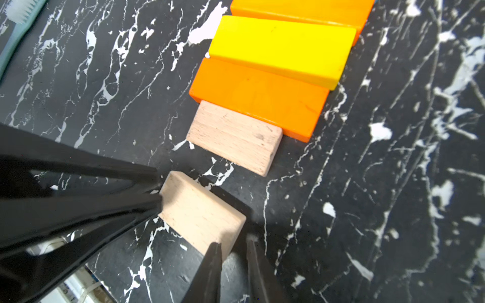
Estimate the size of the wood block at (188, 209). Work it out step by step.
Actual size ≈ 5.8 cm
Edge pixels: (160, 190), (234, 242)
Apparent size = sqrt((234 - 160)^2 + (242 - 190)^2) = 90 px
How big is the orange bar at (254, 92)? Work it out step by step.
Actual size ≈ 8.9 cm
Edge pixels: (197, 71), (319, 116)
Apparent size = sqrt((319 - 197)^2 + (116 - 71)^2) = 130 px
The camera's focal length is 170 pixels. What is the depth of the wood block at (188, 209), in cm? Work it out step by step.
Distance = focal length * actual size / apparent size = 170 * 5.8 / 90 = 11.0 cm
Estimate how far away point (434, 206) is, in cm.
8.7
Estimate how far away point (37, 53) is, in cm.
22.3
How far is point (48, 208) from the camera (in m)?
0.063
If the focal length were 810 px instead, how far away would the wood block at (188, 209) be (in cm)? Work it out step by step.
Distance = focal length * actual size / apparent size = 810 * 5.8 / 90 = 52.2 cm
